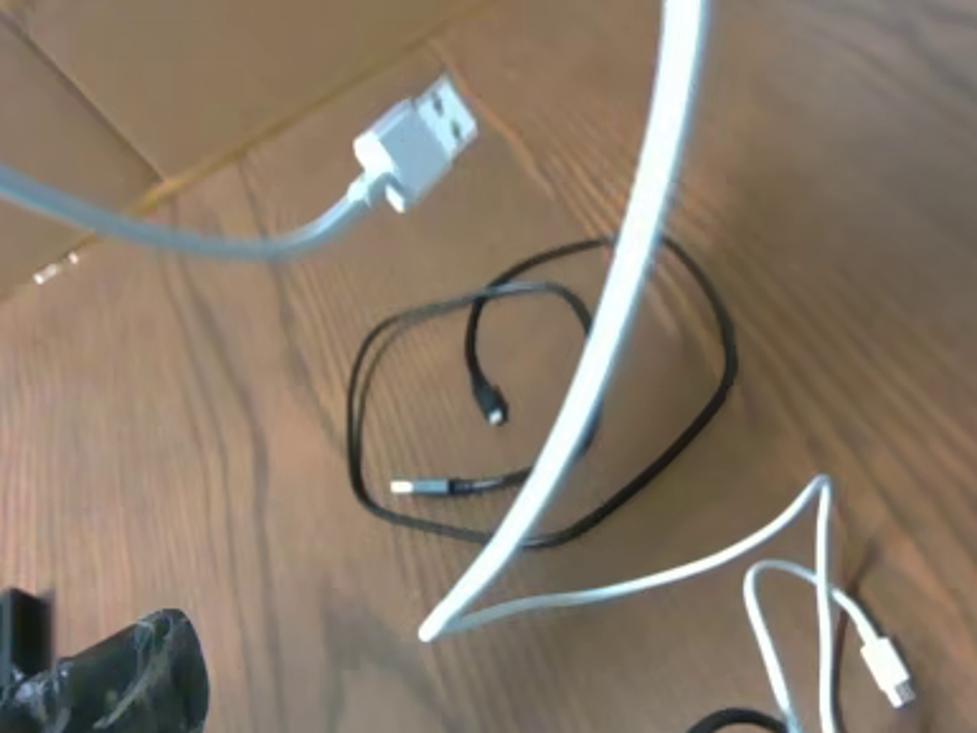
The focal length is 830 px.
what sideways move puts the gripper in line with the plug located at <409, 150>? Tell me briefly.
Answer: It's 3.4 centimeters to the left.
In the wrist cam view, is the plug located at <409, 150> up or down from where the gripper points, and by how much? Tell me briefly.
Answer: 4.9 centimeters up in the tool frame.
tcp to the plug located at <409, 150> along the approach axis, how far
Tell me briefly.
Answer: Approx. 8.2 centimeters.
